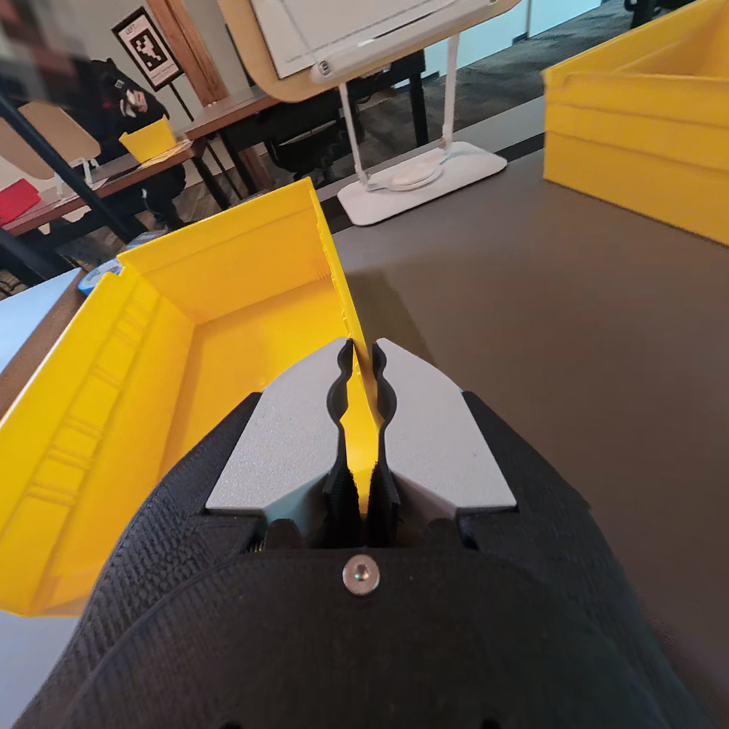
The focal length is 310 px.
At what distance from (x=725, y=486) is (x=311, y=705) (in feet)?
0.713

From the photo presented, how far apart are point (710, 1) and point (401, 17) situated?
30.4 cm

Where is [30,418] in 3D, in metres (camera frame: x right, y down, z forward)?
(-0.203, 0.033, 0.185)

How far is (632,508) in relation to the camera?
156 millimetres

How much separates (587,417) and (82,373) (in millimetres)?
348

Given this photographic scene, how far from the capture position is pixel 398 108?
3437mm

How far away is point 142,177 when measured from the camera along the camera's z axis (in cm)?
132.7

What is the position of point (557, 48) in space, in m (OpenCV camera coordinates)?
(1.971, -3.222, 3.122)

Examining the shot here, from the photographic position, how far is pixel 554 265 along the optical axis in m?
0.277

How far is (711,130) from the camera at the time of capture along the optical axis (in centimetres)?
21.3

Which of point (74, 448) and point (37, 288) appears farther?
point (37, 288)

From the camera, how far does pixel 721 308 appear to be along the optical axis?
20.9cm

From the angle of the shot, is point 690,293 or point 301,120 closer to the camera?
point 690,293

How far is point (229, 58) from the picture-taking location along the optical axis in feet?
9.071

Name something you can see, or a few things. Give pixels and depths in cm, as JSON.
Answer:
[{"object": "dark brown table", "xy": [552, 355], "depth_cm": 22.2}, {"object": "empty bin", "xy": [118, 394], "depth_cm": 24.6}]

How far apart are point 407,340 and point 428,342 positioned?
0.019 meters

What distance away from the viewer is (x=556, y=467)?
17.7 centimetres
